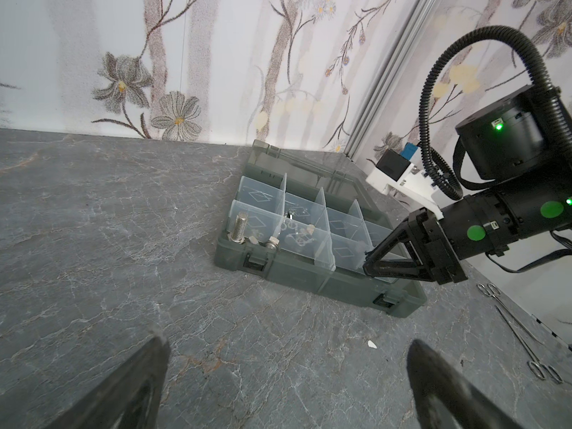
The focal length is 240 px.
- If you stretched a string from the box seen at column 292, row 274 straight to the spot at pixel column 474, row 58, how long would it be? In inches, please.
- 27.5 inches
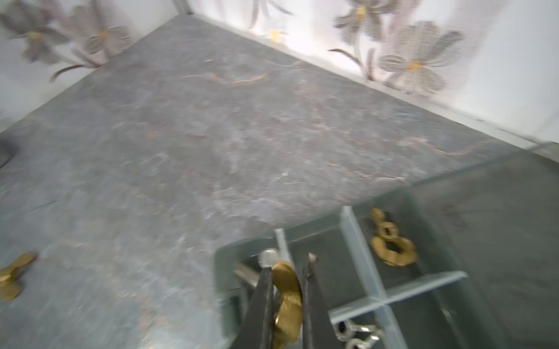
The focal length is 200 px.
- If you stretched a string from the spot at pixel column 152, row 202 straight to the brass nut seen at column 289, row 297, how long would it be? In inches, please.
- 10.6 inches
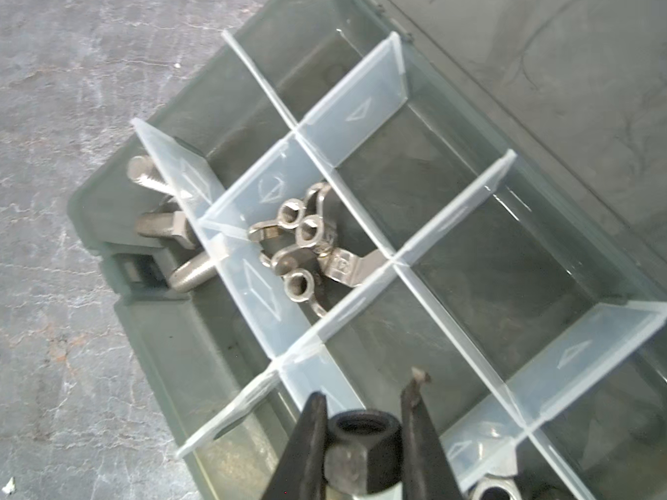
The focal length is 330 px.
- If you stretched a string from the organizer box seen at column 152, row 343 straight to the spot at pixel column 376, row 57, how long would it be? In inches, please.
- 6.9 inches
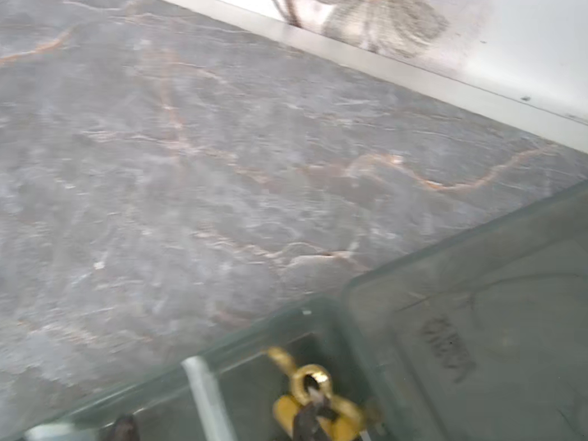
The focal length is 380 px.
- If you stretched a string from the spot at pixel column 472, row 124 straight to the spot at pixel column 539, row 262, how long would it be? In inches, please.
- 3.4 inches
